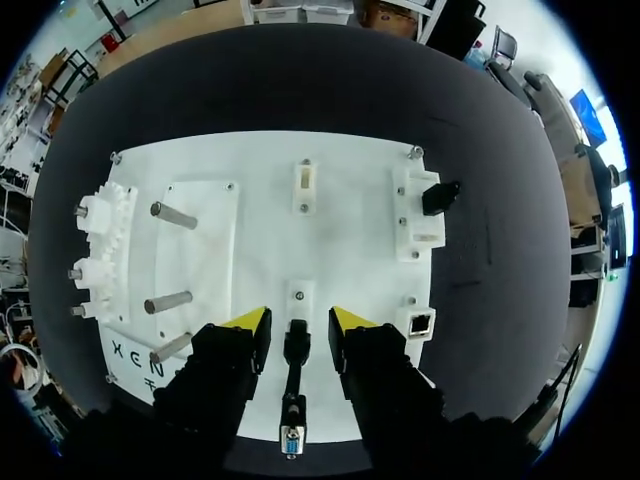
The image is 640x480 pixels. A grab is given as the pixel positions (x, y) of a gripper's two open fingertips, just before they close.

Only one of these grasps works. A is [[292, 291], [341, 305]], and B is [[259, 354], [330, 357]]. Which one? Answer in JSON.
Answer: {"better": "B", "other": "slips"}

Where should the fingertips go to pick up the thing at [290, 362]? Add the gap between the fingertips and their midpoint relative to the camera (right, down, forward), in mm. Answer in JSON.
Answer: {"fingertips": [[267, 343], [324, 350]], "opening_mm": 36, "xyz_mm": [-8, 70, 117]}

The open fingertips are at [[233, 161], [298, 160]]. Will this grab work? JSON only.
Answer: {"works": false, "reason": "slips"}

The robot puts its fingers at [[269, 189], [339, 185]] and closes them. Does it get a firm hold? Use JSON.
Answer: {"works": true}

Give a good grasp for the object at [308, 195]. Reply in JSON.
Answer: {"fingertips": [[278, 185], [332, 188]]}

